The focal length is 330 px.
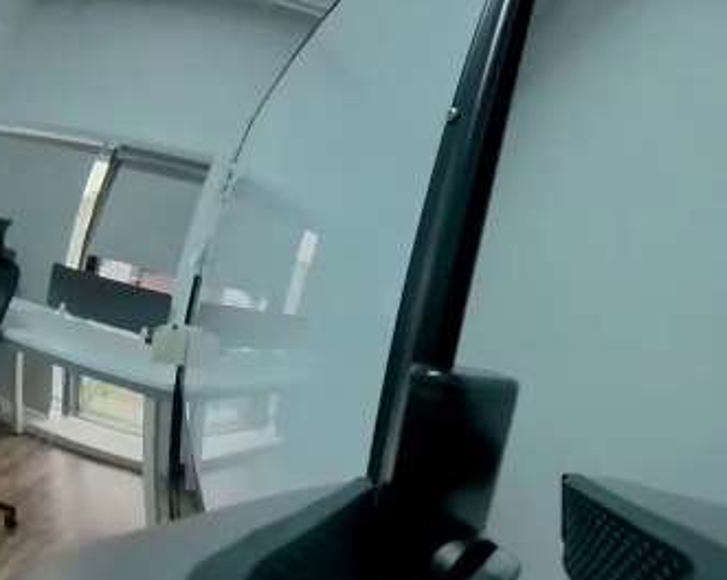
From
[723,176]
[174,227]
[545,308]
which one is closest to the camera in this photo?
[723,176]

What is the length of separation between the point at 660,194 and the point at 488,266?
974 mm

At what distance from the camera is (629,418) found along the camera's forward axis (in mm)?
590

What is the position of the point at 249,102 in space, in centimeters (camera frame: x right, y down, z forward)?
(-73.1, -111.6, 193.5)

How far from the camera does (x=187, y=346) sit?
999 mm

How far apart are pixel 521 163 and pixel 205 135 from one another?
1806 millimetres

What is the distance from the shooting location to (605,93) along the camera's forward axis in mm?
970

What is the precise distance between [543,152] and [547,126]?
0.16 meters

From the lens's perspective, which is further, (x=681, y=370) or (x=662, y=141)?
(x=662, y=141)

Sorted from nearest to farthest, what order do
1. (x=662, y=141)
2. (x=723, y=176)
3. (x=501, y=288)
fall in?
(x=723, y=176), (x=662, y=141), (x=501, y=288)

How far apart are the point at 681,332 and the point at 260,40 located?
261.7 cm

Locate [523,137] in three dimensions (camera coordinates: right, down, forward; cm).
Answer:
(82.4, -86.0, 158.0)

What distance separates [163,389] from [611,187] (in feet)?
5.65

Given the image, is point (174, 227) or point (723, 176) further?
point (174, 227)

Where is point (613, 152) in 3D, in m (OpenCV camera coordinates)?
(0.808, -0.495, 0.867)

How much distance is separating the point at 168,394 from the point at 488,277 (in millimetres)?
1475

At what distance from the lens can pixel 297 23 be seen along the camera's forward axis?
1950 mm

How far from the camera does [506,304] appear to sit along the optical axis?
1.33 meters

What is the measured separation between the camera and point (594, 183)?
940 mm

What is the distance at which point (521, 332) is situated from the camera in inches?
45.65

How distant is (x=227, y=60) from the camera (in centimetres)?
192.5

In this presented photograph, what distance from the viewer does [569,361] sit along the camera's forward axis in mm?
858

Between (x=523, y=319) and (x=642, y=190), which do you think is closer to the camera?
(x=642, y=190)
